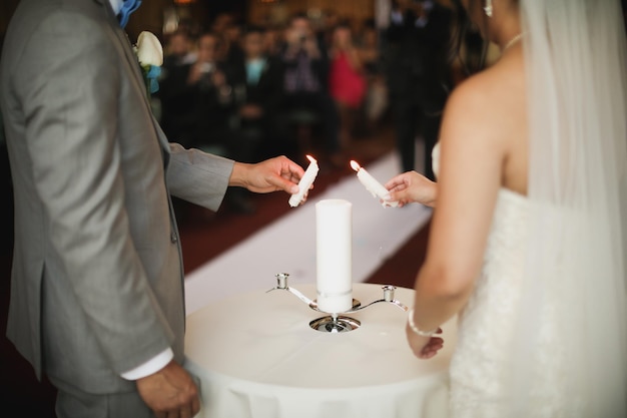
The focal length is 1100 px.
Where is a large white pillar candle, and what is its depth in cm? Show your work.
Pixel: (334, 255)
Endpoints: (334, 199), (335, 313)
Span in pixels = sqrt((335 - 334)^2 + (313 - 199)^2) = 114 px
True span: about 22.2 cm
Depth = focal length * true span / span in pixels = 1100 * 22.2 / 114 = 214.2 cm
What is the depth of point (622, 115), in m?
1.955
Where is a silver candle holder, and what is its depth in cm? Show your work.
Pixel: (336, 317)
Endpoints: (265, 292), (408, 310)
Span in pixels = sqrt((408 - 265)^2 + (310 - 292)^2) = 144 px
True span: about 29.8 cm
Depth = focal length * true span / span in pixels = 1100 * 29.8 / 144 = 227.6 cm
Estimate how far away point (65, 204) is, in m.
1.782
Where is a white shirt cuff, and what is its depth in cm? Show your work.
Pixel: (150, 366)
Endpoints: (124, 378), (173, 353)
Span in pixels = sqrt((173 - 124)^2 + (378 - 353)^2) = 55 px
True span: about 9.5 cm
Depth = focal length * true span / span in pixels = 1100 * 9.5 / 55 = 190.0 cm
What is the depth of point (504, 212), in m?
1.891
